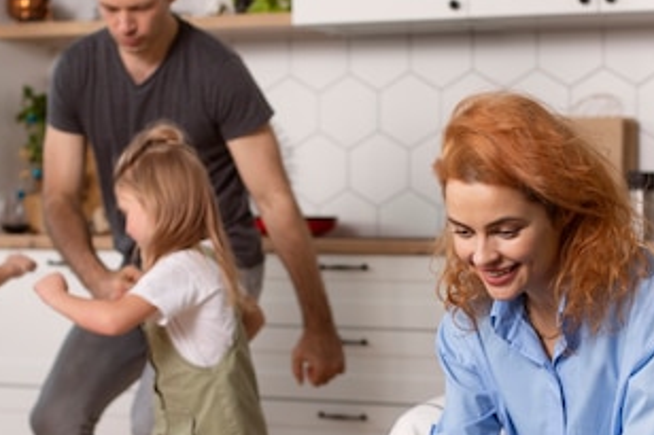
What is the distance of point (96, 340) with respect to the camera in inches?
148

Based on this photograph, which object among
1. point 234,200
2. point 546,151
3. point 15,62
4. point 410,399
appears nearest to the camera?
point 546,151

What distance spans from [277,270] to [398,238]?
37 centimetres

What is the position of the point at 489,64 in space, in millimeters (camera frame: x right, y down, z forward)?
(453, -426, 5019)

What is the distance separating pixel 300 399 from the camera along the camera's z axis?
465 centimetres

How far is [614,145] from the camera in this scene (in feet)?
15.5

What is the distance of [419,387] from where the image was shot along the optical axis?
14.8 ft

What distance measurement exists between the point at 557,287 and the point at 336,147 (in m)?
3.05

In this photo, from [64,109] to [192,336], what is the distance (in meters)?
0.75

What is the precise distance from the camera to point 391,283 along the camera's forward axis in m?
4.55

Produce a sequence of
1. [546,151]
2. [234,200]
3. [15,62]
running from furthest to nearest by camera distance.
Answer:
[15,62] → [234,200] → [546,151]

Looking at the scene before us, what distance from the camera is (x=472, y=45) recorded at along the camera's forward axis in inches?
198

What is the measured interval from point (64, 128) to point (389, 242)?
100 centimetres

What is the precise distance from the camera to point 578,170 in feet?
6.95

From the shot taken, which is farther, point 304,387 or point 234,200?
point 304,387

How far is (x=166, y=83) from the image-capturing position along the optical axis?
12.3 feet

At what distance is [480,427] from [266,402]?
96.0 inches

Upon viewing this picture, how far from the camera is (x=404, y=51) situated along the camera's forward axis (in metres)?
5.10

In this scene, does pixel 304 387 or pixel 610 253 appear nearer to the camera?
pixel 610 253

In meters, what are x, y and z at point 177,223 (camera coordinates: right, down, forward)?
(-0.28, 0.01, 3.34)

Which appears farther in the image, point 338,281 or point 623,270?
point 338,281

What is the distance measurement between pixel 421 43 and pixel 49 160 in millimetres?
1504

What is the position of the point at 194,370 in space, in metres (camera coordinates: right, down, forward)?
(-0.25, 0.29, 3.36)
